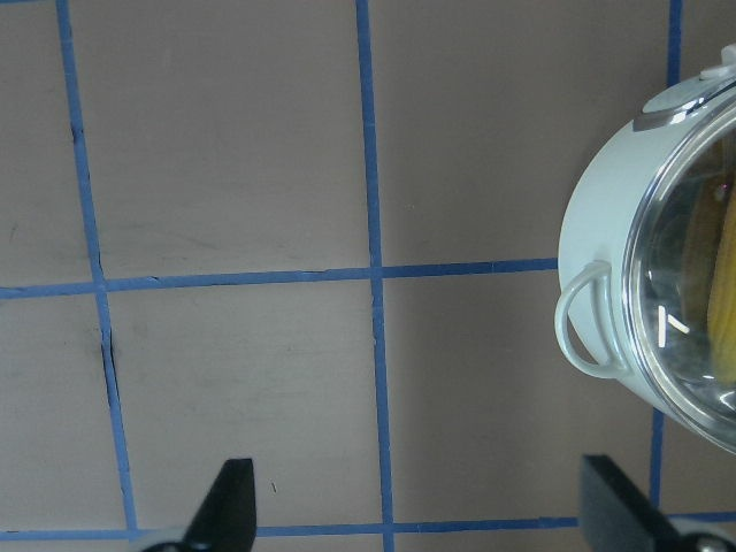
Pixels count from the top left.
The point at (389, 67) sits 42 cm from the camera.
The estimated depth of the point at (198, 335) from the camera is 46 cm.
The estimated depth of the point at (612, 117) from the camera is 42 cm.
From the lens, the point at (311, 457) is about 48 cm away.
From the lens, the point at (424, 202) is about 44 cm away.
